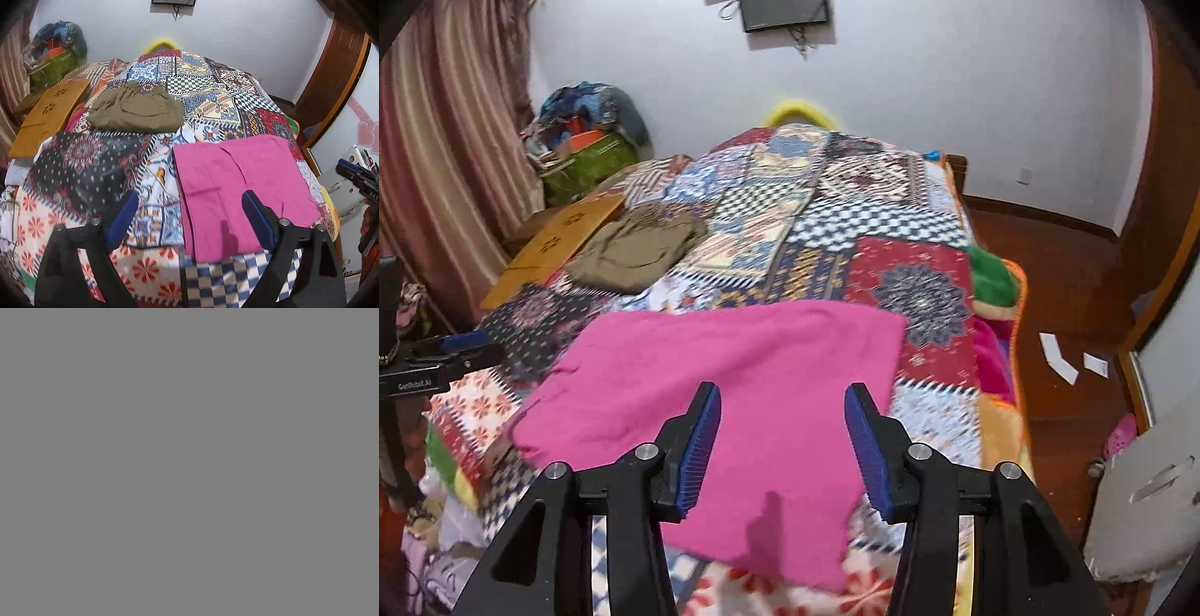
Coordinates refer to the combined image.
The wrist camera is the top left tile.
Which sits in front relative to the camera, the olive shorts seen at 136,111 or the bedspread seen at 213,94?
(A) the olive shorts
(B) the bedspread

(A) the olive shorts

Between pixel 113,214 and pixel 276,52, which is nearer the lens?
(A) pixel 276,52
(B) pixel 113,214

(B) pixel 113,214

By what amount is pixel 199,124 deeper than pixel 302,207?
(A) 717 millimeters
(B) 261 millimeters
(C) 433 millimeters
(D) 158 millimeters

(D) 158 millimeters

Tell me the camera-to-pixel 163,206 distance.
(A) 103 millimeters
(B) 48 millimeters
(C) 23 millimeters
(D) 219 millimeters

(D) 219 millimeters

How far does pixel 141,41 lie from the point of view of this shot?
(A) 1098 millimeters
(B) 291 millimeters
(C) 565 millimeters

(A) 1098 millimeters

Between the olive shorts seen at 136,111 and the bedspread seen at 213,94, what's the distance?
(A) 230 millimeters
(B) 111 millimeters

(A) 230 millimeters

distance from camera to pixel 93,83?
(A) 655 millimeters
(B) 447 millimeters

(A) 655 millimeters

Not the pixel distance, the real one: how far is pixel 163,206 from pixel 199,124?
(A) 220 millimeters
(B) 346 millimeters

(A) 220 millimeters

